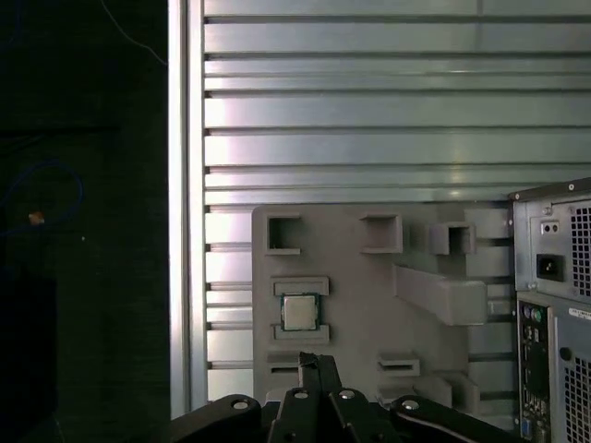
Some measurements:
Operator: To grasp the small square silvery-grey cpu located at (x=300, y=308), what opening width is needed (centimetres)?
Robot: 3.6 centimetres.
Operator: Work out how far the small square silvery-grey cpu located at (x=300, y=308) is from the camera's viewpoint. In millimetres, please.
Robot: 354 millimetres.
